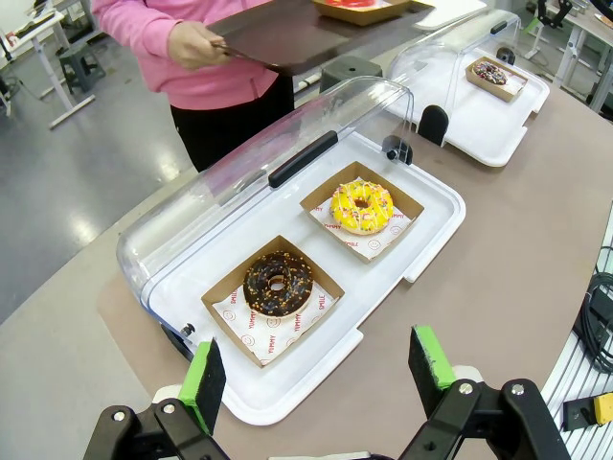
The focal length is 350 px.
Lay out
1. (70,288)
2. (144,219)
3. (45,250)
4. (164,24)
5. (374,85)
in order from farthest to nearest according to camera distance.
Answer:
(45,250), (70,288), (164,24), (374,85), (144,219)

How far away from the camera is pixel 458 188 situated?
0.564 m

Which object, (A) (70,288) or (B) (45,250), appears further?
(B) (45,250)

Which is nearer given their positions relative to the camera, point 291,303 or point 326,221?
point 291,303

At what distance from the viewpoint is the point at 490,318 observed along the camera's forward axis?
437 millimetres

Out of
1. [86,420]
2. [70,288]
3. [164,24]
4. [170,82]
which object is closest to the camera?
[164,24]

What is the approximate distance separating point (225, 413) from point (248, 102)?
25.93 inches

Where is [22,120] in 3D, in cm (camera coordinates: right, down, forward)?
(-281.4, -114.0, 247.0)

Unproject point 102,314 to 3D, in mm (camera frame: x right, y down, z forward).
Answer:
(-325, 127, 479)

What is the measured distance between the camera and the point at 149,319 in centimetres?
47.1

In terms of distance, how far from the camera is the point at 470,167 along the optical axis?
58.9 cm

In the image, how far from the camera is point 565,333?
408mm

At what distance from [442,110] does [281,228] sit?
0.358 meters

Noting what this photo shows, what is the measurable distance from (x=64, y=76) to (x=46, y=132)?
2.219ft

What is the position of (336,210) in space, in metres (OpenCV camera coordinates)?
(0.044, -0.036, 0.506)

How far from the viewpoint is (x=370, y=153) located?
0.592 m

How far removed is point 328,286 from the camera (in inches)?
17.94

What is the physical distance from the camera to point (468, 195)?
0.555 meters

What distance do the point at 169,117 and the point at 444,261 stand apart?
2.194m

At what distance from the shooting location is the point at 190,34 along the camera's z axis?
1.486 ft

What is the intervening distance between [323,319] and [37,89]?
4212mm

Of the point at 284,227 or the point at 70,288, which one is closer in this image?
the point at 284,227

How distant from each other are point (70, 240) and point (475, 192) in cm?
197.0
